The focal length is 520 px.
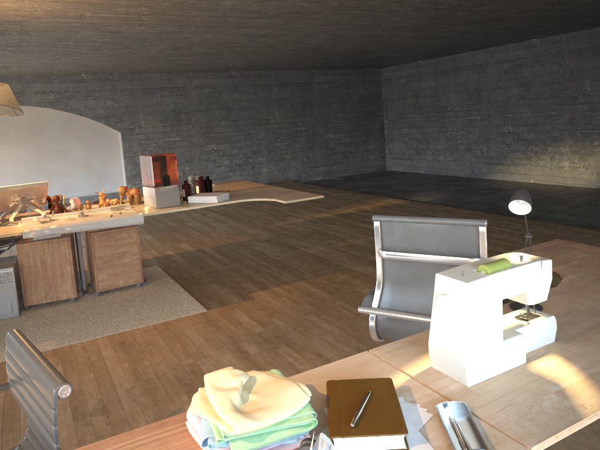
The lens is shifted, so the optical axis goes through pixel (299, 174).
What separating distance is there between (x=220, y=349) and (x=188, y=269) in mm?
1983

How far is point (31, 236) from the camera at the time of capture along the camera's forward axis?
3.74m

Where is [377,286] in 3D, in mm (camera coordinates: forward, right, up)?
(2108, 316, -457)

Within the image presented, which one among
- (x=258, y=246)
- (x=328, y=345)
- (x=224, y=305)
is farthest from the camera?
(x=258, y=246)

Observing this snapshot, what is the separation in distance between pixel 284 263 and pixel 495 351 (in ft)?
12.7

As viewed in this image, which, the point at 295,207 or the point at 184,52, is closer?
the point at 184,52

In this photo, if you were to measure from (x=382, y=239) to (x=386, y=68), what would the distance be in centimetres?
1140

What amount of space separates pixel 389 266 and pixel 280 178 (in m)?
9.90

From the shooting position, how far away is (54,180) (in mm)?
9967

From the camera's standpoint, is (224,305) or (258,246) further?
(258,246)

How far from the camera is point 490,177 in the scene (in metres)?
10.5

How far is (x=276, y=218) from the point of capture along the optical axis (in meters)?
7.46

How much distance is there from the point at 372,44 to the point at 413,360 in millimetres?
7444

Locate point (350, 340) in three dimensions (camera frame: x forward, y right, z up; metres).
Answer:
(3.28, 0.32, -1.05)

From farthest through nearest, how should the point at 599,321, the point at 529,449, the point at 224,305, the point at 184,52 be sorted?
the point at 184,52 > the point at 224,305 > the point at 599,321 > the point at 529,449

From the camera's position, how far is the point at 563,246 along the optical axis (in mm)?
2415

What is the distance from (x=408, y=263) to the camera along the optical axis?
2035 millimetres

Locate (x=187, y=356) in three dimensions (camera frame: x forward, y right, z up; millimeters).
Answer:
(3210, -696, -1128)

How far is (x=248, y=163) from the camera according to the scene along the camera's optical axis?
37.8 ft

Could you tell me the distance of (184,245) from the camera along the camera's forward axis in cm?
622

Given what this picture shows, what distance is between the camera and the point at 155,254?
19.2 ft

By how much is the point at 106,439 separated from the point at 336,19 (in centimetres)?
540

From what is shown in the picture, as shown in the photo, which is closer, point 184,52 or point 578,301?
point 578,301
